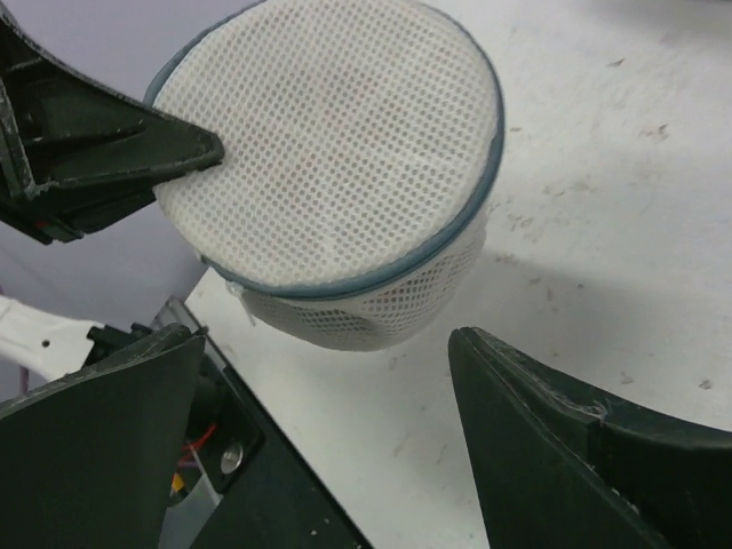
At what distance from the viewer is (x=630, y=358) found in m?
0.29

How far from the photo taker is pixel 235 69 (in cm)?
22.9

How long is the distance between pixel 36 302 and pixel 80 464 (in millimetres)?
727

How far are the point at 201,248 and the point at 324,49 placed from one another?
10.8 centimetres

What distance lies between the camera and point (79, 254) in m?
0.68

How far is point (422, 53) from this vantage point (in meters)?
0.22

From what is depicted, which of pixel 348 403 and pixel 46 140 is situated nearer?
pixel 46 140

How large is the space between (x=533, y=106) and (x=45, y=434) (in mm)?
471

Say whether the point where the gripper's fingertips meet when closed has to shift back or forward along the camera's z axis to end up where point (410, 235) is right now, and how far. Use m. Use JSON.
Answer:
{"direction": "forward", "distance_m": 0.050}

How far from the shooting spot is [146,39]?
0.65 metres

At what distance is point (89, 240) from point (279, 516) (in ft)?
1.63

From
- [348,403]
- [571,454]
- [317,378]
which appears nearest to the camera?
[571,454]

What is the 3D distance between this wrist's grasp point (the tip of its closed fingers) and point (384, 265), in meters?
0.06

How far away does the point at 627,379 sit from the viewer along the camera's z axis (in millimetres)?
291

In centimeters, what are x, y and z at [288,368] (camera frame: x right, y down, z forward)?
(-7.7, 9.4, 48.9)

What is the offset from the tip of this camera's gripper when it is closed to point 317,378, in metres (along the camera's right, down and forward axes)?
(-0.032, 0.077, 0.308)

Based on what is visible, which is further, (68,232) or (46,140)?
(68,232)

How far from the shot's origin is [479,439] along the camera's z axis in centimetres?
12.0

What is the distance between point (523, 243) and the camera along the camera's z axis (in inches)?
15.22

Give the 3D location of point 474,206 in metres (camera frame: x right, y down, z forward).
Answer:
(0.043, -0.027, 0.203)

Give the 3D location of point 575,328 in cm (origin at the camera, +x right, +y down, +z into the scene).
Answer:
(13.3, 3.5, 32.5)

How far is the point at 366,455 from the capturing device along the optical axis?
1.236 ft

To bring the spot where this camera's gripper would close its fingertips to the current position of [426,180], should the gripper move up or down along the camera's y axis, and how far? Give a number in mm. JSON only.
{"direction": "up", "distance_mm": 57}

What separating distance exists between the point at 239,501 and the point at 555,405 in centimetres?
41.9

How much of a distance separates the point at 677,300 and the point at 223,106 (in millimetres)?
271

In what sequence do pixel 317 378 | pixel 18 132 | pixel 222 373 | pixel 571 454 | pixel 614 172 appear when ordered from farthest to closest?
pixel 222 373 > pixel 317 378 > pixel 614 172 > pixel 18 132 > pixel 571 454
